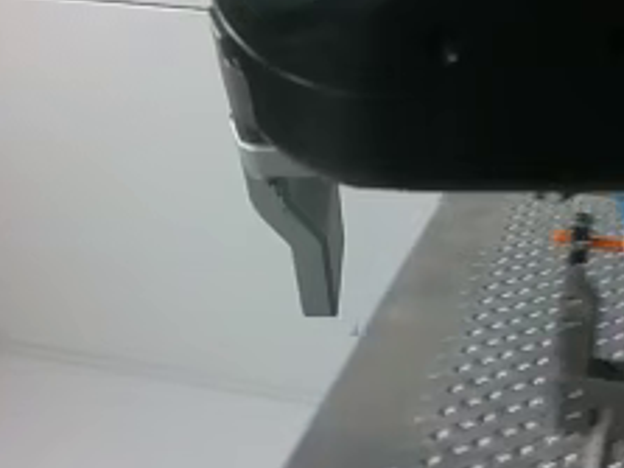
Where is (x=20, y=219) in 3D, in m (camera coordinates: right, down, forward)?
(-0.515, -0.024, 1.610)

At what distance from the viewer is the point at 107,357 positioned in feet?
5.533

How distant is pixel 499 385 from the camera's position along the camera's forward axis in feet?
1.442

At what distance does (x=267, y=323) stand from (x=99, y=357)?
0.371 m

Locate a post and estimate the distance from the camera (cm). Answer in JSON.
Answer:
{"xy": [614, 390], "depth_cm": 22.6}

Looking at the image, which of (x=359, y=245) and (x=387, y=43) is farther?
(x=359, y=245)

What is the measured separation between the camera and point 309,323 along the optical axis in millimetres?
1500

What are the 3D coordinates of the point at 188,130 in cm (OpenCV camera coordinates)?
(-19.5, -16.6, 140.9)

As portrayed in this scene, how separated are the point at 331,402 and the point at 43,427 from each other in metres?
1.240

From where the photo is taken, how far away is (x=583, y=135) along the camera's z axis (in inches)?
3.38

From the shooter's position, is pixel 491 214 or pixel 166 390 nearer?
pixel 491 214

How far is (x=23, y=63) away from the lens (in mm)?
1466

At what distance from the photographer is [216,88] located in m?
1.355

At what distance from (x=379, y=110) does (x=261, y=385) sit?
1.533 m

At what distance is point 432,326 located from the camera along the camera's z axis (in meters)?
0.496

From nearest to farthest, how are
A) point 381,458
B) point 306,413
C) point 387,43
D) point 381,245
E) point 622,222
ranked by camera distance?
point 387,43 < point 381,458 < point 622,222 < point 381,245 < point 306,413

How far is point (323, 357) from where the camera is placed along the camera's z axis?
1522 mm
